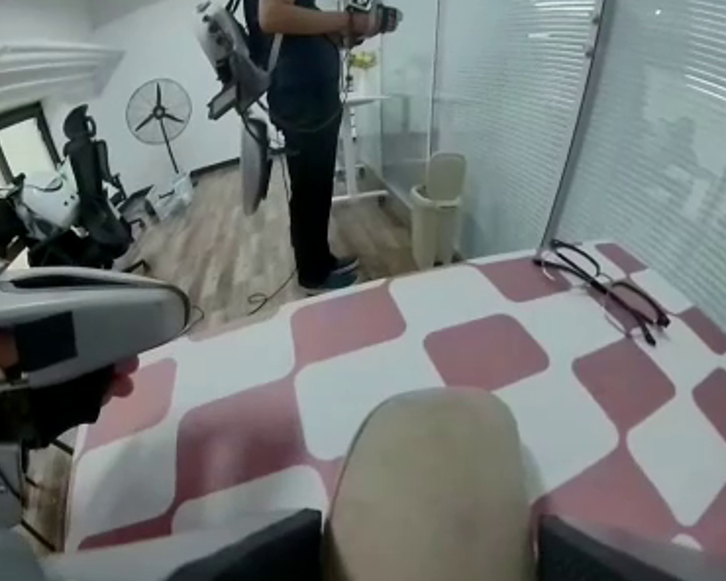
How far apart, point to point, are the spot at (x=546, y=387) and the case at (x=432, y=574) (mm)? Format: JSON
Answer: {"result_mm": 151}
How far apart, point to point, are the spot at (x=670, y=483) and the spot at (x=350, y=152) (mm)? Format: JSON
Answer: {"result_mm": 2552}
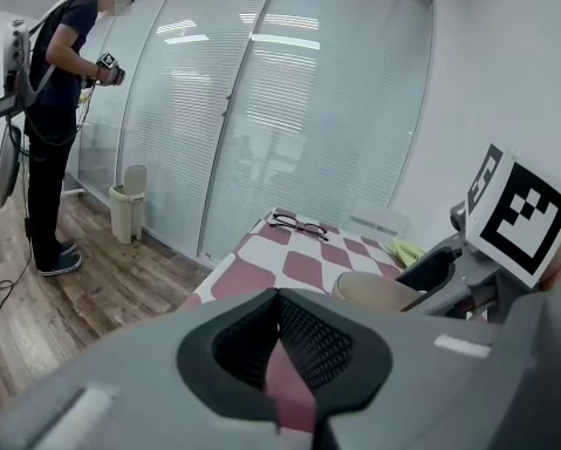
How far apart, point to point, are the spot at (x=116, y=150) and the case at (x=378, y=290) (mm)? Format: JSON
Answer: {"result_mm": 2027}
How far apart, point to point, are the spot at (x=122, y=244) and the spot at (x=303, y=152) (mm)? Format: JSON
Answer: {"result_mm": 1469}
